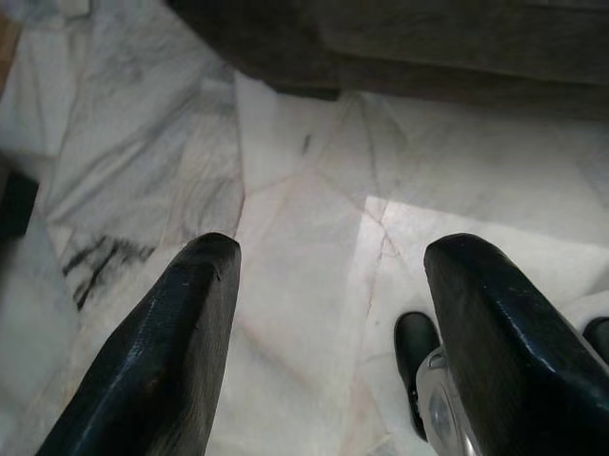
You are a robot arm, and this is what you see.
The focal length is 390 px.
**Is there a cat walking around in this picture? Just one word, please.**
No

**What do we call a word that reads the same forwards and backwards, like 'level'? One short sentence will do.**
A word that reads the same in both directions is called a palindrome.

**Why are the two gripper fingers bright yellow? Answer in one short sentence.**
The gripper fingers are actually black, not bright yellow.

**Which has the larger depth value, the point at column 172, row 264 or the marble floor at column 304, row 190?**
marble floor at column 304, row 190

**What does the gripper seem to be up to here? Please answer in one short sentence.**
It seems to be moving over the floor with its jaws open and nothing held between them.

